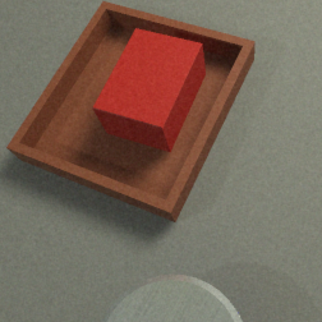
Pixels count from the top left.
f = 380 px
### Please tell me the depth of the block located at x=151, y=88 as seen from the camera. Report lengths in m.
0.271 meters

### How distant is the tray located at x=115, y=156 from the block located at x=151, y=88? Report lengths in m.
0.056 meters

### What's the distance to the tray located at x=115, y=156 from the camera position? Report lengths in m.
0.290 meters

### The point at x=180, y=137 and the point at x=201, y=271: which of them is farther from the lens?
the point at x=180, y=137

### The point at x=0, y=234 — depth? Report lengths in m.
0.282 meters

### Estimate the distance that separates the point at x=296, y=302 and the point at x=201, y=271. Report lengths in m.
0.063 meters

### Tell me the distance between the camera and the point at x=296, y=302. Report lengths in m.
0.220 meters

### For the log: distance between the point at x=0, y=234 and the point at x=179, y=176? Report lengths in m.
0.136 meters

